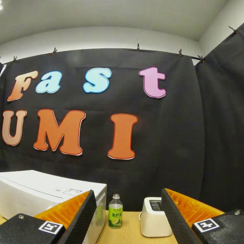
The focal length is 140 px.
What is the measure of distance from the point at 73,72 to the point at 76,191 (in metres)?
0.854

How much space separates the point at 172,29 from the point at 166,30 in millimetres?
109

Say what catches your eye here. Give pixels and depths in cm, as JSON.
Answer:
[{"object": "green-labelled bottle", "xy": [115, 217], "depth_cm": 46.3}]

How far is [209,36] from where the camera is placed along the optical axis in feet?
4.643

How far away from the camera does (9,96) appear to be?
2.709 ft

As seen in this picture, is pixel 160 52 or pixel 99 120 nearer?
pixel 99 120

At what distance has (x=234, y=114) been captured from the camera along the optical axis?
60.6 cm

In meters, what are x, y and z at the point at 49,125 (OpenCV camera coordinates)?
(-0.451, 0.018, 0.786)

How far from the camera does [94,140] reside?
0.771 metres

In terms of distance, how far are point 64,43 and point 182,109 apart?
1.920m

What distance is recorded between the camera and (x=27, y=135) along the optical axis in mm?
766

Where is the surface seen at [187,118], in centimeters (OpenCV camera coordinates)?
(40.6, -3.0, 80.1)

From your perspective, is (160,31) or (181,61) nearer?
(181,61)

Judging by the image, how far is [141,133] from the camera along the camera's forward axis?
0.786 metres

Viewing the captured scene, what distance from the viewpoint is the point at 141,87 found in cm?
86.3

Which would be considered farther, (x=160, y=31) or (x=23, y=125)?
(x=160, y=31)

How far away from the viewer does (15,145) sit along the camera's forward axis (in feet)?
2.455

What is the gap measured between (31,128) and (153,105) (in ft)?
2.662
